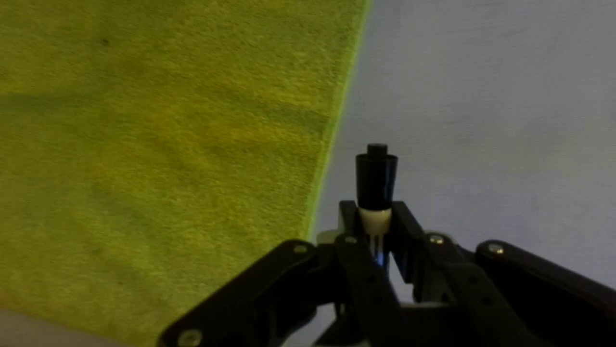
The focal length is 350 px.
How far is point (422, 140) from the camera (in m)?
0.227
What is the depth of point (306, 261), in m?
0.115
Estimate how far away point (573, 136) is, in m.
0.215
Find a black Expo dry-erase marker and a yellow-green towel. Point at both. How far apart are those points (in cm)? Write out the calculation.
Black Expo dry-erase marker: at (375, 163), depth ≈ 15.0 cm
Yellow-green towel: at (172, 97), depth ≈ 24.3 cm
Offset across the image ≈ 13.2 cm
Depth offset = 24.3 - 15.0 = 9.3 cm
Total distance = √(offset across the image² + depth offset²) = √(13.2² + 9.3²) = 16.1 cm
